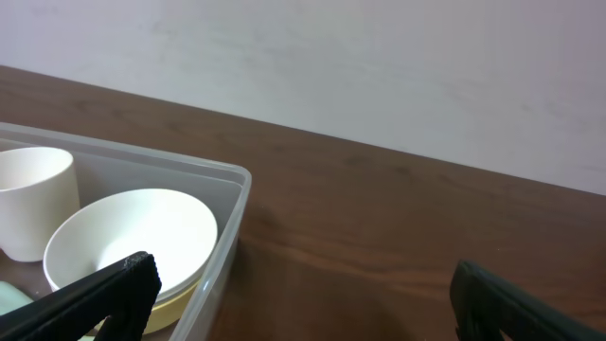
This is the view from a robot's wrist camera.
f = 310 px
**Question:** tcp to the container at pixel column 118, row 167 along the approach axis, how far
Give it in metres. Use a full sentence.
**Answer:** Projected onto the approach axis, the distance from the fingertips to the container at pixel column 118, row 167 comes to 0.188 metres.

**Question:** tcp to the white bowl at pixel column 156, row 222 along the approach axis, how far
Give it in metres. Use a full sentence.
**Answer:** Projected onto the approach axis, the distance from the fingertips to the white bowl at pixel column 156, row 222 comes to 0.158 metres.

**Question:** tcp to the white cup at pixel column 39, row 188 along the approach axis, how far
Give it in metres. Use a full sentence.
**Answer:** Projected onto the approach axis, the distance from the fingertips to the white cup at pixel column 39, row 188 comes to 0.137 metres.

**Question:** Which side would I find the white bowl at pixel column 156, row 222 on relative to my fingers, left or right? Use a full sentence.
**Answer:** From the hand's current position, the white bowl at pixel column 156, row 222 is to the left.

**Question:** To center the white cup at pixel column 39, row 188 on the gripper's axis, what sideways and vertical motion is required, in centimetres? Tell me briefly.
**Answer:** Go 20.6 centimetres to the left and 4.1 centimetres down.

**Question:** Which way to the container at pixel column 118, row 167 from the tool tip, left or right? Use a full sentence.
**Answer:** Horizontally, the container at pixel column 118, row 167 is offset from the gripper to the left.

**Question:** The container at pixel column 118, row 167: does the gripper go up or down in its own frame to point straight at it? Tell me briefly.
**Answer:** Move the gripper down.

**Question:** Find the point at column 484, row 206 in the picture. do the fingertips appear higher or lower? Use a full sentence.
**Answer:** In the picture, the fingertips appear lower than the point at column 484, row 206.

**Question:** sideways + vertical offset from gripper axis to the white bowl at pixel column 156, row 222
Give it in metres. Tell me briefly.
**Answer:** Move 0.130 metres to the left and 0.087 metres down.

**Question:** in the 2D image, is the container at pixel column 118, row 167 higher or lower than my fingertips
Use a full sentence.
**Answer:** In the 2D image, the container at pixel column 118, row 167 appears higher than the fingertips.

